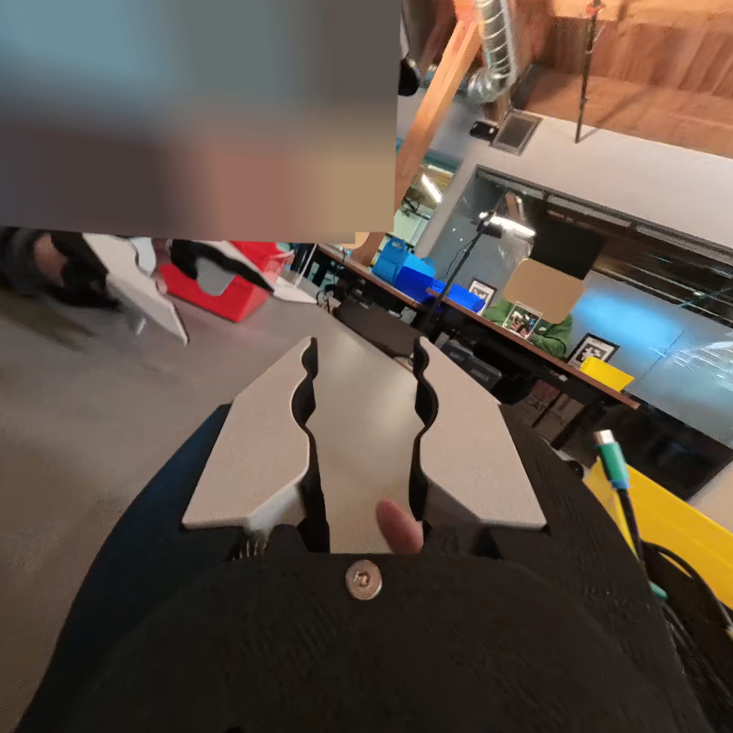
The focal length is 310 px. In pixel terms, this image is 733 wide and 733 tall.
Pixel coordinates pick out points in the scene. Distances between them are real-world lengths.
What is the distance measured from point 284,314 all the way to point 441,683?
0.571 m

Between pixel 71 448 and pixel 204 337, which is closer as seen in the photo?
pixel 71 448

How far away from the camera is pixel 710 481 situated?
9.410ft

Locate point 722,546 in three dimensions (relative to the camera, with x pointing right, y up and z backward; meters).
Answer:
(0.344, -0.174, -0.297)

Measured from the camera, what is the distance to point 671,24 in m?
2.034

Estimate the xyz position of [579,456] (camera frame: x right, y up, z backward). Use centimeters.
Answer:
(240.2, -100.8, -346.4)

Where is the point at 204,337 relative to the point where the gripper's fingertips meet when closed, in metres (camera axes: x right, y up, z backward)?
(-0.183, 0.020, -0.195)

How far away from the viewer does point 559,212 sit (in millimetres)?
3560

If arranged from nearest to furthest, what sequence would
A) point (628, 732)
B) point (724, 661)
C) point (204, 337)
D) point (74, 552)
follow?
point (628, 732)
point (74, 552)
point (724, 661)
point (204, 337)

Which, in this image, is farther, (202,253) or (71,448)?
(202,253)

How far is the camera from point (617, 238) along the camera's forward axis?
3.244 metres

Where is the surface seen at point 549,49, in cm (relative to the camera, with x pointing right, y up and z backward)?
(184.5, 319.5, -309.9)

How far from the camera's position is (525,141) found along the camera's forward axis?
350.6 cm

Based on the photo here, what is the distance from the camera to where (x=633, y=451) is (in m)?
3.229

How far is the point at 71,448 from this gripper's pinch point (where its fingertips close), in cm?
17.2

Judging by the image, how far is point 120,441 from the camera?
18.6 cm

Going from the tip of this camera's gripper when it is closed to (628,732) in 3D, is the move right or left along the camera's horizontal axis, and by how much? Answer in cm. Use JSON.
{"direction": "right", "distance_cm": 3.2}

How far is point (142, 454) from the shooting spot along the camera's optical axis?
18.6cm

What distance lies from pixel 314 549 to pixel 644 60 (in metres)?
4.566

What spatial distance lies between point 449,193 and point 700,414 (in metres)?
3.610

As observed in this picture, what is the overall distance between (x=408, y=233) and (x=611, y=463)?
15.785ft

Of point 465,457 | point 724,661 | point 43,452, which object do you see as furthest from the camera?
point 724,661

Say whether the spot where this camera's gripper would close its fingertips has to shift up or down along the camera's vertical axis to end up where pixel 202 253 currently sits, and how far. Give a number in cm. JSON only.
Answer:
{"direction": "up", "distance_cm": 8.9}

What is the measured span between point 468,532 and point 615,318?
413.1cm

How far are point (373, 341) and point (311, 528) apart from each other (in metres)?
0.590

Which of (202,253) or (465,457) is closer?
(465,457)

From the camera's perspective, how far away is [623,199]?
313.2 cm
